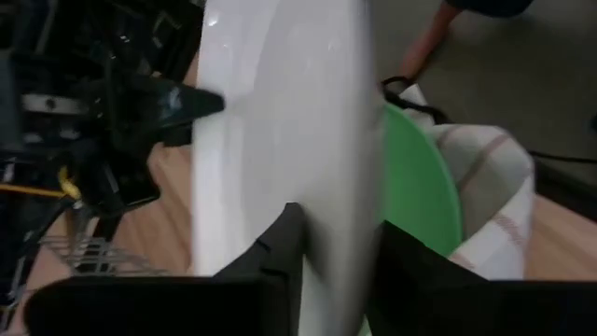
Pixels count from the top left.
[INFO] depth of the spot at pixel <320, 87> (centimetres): 10
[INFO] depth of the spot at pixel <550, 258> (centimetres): 19
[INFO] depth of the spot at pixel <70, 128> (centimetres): 20
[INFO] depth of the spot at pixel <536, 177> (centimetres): 20
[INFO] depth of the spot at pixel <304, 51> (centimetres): 11
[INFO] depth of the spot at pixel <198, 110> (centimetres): 22
